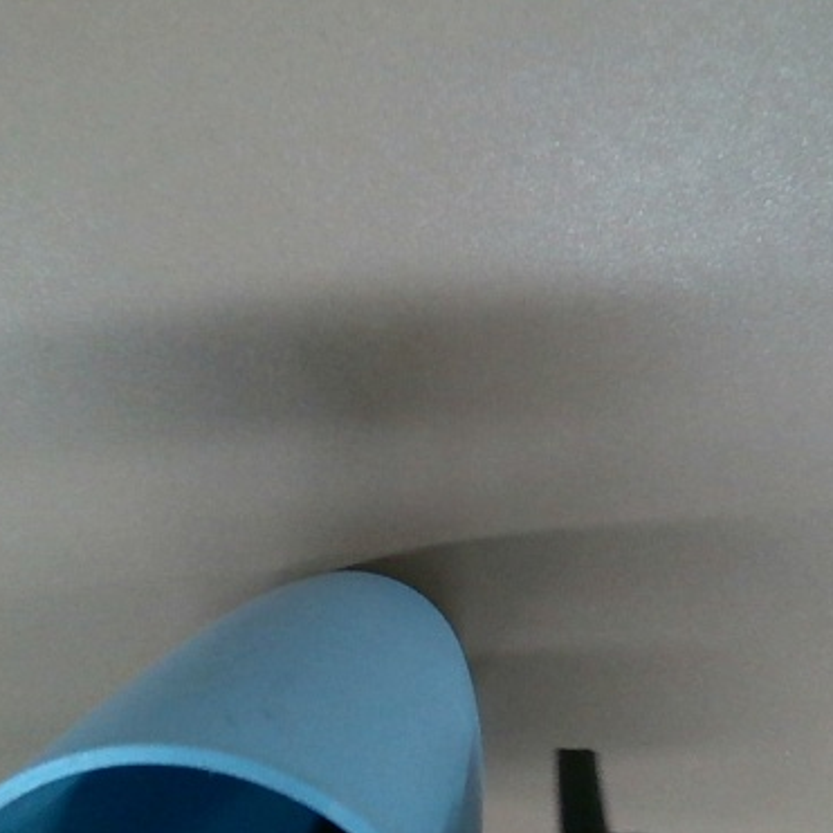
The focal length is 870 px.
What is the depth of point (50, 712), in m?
0.221
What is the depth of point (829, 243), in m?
0.184
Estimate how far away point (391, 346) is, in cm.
19.4
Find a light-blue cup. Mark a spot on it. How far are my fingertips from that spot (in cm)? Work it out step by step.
Where the fingertips would meet: pixel (471, 798), depth ≈ 16.4 cm
Light-blue cup: pixel (322, 703), depth ≈ 13.2 cm
Ahead = object depth − fingertip depth = 13.2 − 16.4 = -3.2 cm
Right of the fingertips ≈ -2.0 cm
Down from the fingertips ≈ -2.6 cm
Distance = √(ahead² + right² + down²) = √((-3.2)² + (-2.0)² + (-2.6)²) = 4.6 cm
